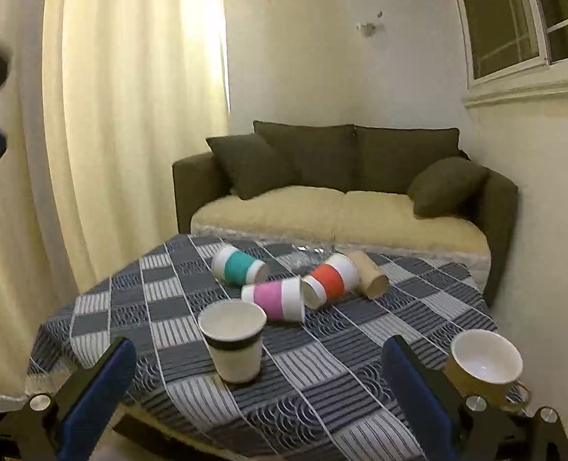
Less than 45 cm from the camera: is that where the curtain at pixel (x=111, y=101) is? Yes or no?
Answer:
no
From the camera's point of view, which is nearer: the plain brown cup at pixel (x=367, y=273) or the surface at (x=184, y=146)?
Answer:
the plain brown cup at pixel (x=367, y=273)
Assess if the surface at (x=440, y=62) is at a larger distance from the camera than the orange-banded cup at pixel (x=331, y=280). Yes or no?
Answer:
yes
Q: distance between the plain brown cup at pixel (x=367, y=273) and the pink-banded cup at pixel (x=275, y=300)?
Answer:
17.9 cm
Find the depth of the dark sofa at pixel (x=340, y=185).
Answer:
152.5 cm
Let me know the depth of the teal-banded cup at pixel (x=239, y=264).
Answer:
55.7 cm
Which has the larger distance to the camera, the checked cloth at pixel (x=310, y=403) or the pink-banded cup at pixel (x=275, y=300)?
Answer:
the pink-banded cup
